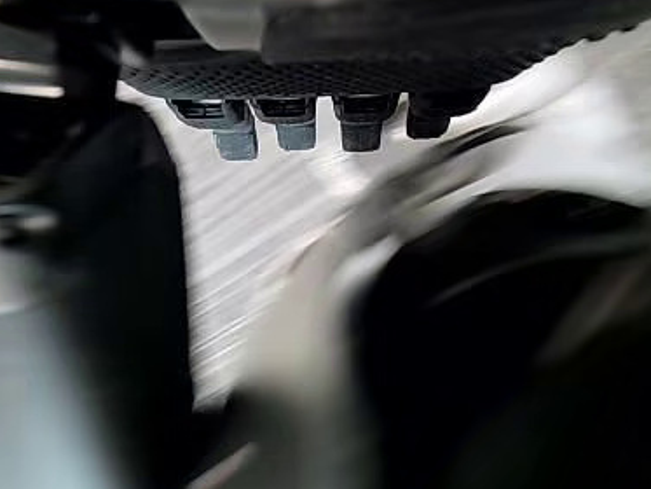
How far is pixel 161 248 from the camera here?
0.065 metres

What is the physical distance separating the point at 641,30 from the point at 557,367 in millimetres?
639

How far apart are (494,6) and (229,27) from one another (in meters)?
0.028

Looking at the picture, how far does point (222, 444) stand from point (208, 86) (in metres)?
0.054

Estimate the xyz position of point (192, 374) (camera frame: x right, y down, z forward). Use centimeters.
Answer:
(-1.9, 1.9, 7.5)

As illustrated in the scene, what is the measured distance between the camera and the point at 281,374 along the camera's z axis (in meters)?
0.089

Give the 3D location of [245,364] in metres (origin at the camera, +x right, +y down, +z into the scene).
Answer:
(-0.014, 0.021, 0.092)

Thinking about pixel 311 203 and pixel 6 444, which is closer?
pixel 6 444

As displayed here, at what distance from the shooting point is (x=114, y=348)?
6.0 centimetres

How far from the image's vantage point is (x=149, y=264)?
64 millimetres

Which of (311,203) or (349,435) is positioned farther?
(311,203)

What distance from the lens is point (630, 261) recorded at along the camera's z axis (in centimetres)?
12.6

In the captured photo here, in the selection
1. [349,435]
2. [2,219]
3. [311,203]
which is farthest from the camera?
[311,203]

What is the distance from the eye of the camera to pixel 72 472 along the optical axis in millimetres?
61

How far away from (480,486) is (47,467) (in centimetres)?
5.5

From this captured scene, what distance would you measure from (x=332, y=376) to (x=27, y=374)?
5.2 cm

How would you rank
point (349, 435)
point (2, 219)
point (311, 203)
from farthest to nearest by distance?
point (311, 203) > point (349, 435) > point (2, 219)

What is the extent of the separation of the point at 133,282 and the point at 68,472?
0.024 m

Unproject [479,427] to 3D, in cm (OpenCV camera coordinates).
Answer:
(2.3, 2.8, 8.0)

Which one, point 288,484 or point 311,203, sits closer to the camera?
point 288,484

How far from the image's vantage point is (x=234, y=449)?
73mm

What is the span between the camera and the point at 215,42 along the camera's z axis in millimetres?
61

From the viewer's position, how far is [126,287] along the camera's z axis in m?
0.060
